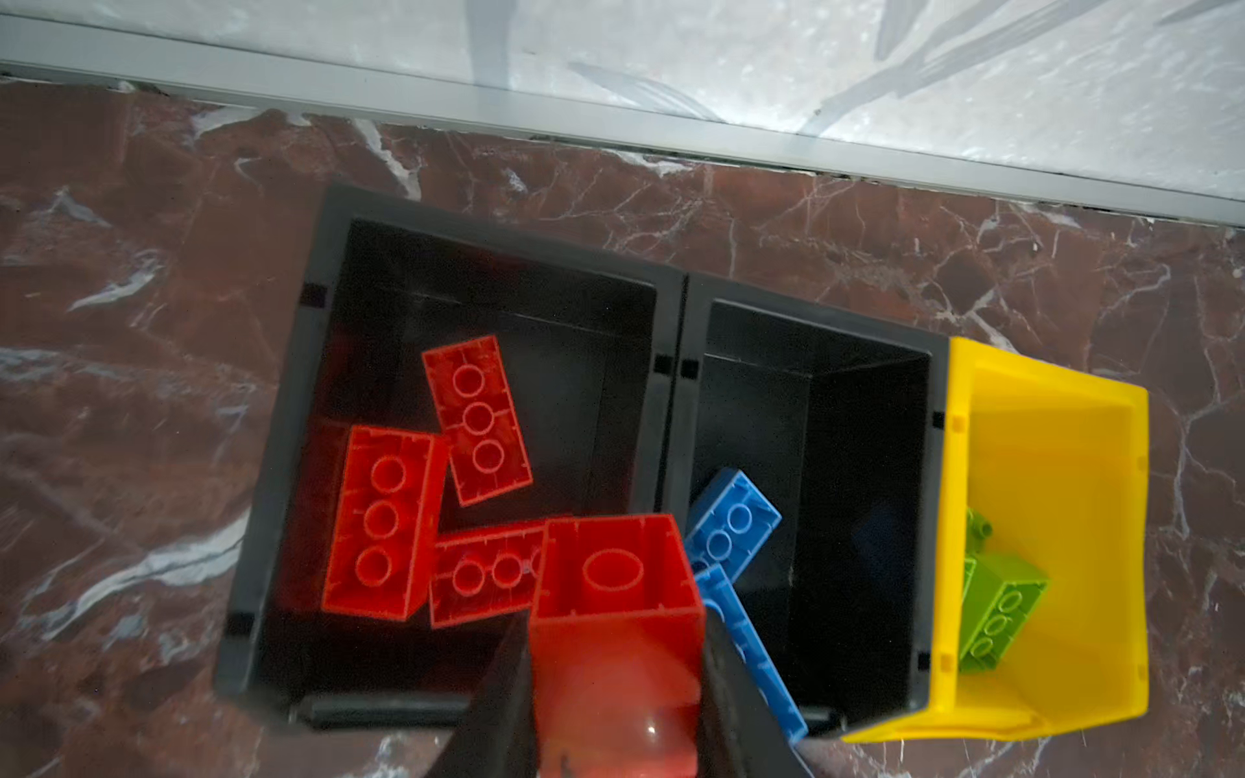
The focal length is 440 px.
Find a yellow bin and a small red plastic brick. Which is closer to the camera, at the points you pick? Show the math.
Yellow bin: at (1048, 433), depth ≈ 22.8 cm
Small red plastic brick: at (464, 368), depth ≈ 19.0 cm
Compare the depths: 19.0 < 22.8
Closer: small red plastic brick
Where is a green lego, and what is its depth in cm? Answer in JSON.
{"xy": [1005, 592], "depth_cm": 22.3}
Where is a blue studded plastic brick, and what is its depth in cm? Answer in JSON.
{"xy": [720, 585], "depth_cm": 19.0}
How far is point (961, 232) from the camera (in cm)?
29.4
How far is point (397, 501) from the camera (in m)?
0.170
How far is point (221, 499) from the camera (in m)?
0.188
